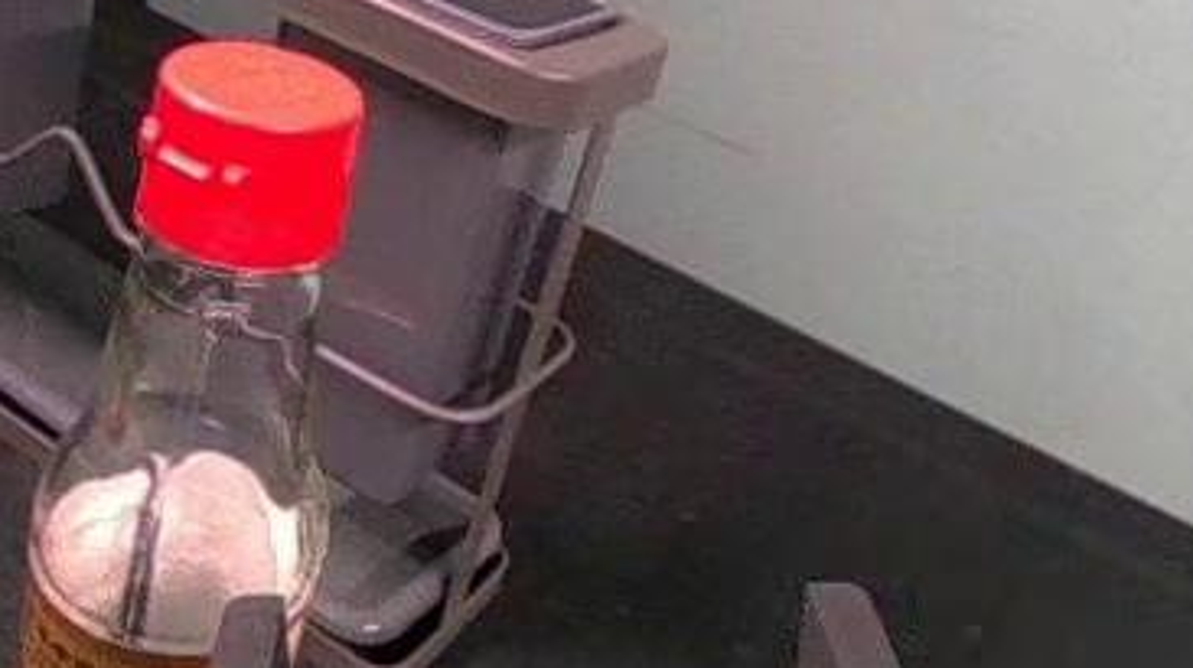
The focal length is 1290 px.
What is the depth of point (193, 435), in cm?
18.3
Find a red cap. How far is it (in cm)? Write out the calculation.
Location: (252, 125)
Edge pixels: (143, 136), (351, 173)
Size in pixels = sqrt((351 - 143)^2 + (173 - 136)^2) = 211 px
Real size ≈ 2.8 cm
Distance from the camera = focal length * real size / size in pixels = 1290 * 2.8 / 211 = 17.1 cm
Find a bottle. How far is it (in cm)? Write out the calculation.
Location: (180, 496)
Edge pixels: (44, 476), (322, 511)
Size in pixels = sqrt((322 - 44)^2 + (511 - 476)^2) = 280 px
Real size ≈ 4.2 cm
Distance from the camera = focal length * real size / size in pixels = 1290 * 4.2 / 280 = 19.4 cm
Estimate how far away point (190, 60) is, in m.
0.177
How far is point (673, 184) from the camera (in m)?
0.875
